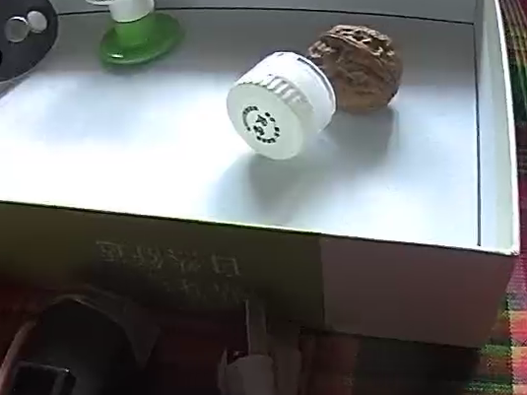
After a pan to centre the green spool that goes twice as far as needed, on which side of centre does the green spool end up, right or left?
right
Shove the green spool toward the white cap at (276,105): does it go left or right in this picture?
right
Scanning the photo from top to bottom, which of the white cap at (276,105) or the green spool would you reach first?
the green spool
